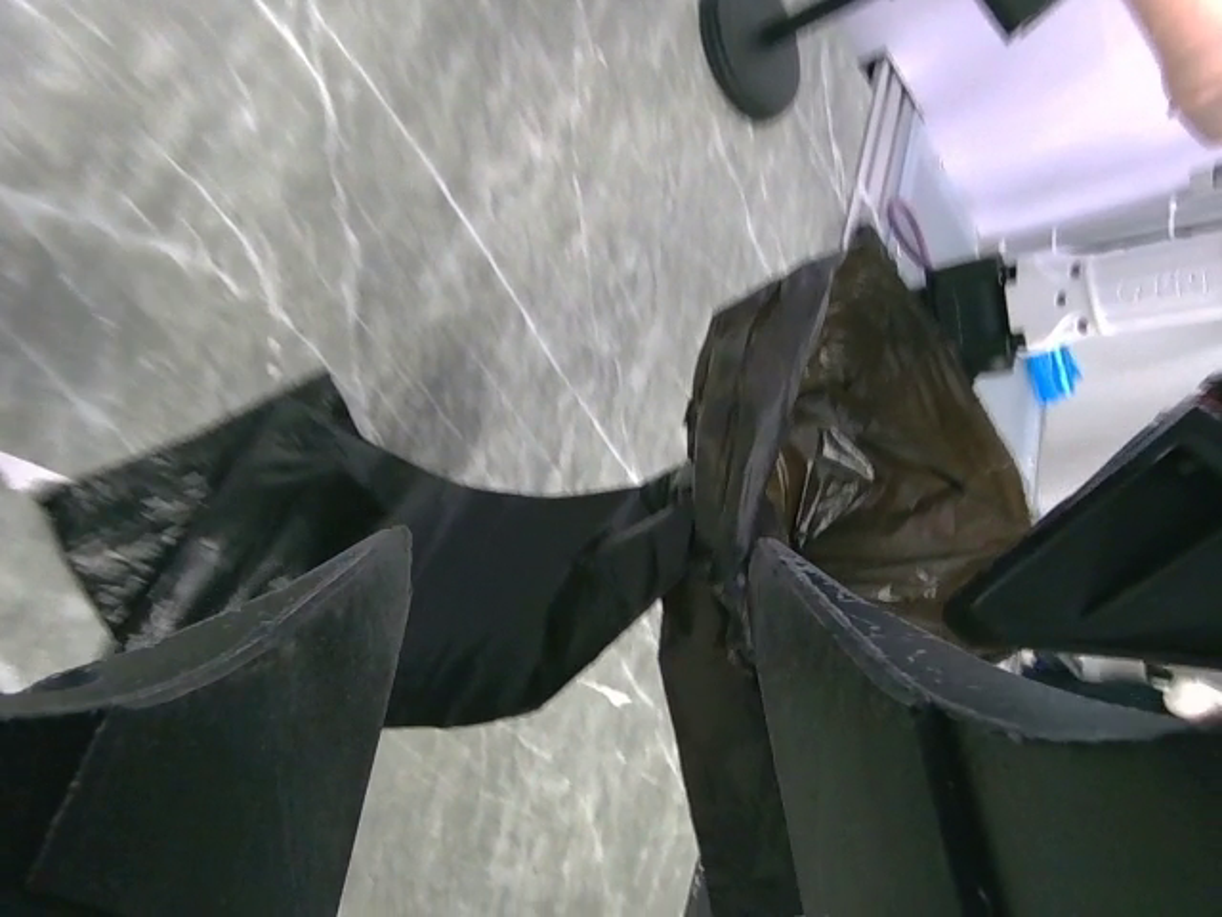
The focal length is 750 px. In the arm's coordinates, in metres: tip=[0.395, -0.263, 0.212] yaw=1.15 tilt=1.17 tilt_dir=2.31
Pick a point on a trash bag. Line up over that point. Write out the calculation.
Trash bag: at (176, 535)
Spot straight below the gripper: (254, 549)
Error right in the image: about -0.028 m
Error up in the image: about 0.004 m
Image right, in the arm's axes = (cos(yaw), sin(yaw)) = (cos(1.15), sin(1.15)) = (0.408, 0.913)
Image up, in the arm's axes = (-sin(yaw), cos(yaw)) = (-0.913, 0.408)
Move = error right * image right + error up * image up = -0.028 * (0.408, 0.913) + 0.004 * (-0.913, 0.408) = (-0.015, -0.024) m
Goal = tip + move = (0.395, -0.263) + (-0.015, -0.024) = (0.380, -0.287) m
Distance to move = sqrt((-0.015)^2 + (-0.024)^2) = 0.028 m
Lined up to begin with (within 0.02 m)? 0.028 >= 0.02, so no
